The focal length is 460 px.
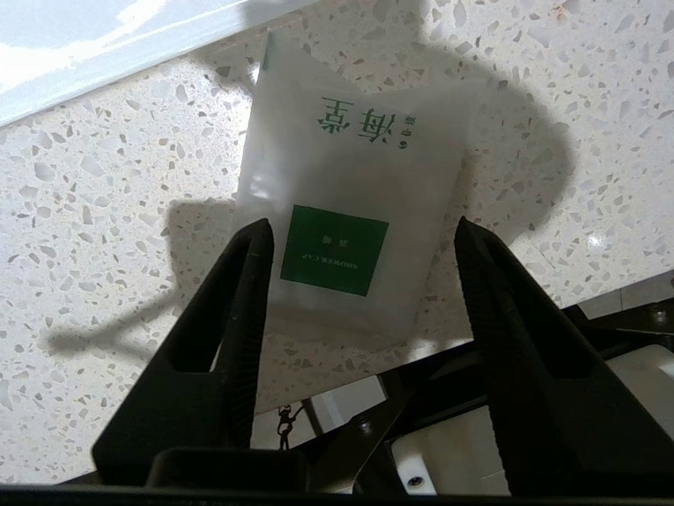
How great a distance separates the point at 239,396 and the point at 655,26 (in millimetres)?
162

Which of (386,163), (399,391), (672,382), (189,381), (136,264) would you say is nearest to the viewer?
(189,381)

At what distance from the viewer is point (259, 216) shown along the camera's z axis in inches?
5.56

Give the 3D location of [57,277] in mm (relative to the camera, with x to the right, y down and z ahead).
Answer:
(-94, 8, 150)

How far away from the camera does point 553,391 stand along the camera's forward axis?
0.271ft

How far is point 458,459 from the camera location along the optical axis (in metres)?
0.28

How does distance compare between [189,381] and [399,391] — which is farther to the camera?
[399,391]

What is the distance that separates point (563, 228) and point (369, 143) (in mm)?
84

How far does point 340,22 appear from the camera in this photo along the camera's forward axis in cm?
13.0

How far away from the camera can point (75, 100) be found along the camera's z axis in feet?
0.43

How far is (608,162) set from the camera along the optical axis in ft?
0.52

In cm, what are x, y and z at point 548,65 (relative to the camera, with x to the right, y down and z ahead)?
(6.5, -5.8, 14.3)

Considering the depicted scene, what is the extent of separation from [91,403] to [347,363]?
0.10m

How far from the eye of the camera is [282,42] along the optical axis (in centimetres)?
12.9

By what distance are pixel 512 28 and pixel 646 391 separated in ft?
0.81

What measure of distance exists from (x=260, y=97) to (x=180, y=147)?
0.03 m

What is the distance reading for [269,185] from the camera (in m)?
0.14

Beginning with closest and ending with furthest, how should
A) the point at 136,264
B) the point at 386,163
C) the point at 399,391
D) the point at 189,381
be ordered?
the point at 189,381
the point at 386,163
the point at 136,264
the point at 399,391

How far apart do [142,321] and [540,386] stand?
131 mm

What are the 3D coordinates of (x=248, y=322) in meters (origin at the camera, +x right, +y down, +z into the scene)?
(-0.019, 0.015, 0.100)

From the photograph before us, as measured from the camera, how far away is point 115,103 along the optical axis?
132 mm

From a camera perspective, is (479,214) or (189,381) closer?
(189,381)

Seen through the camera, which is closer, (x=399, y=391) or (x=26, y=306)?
(x=26, y=306)
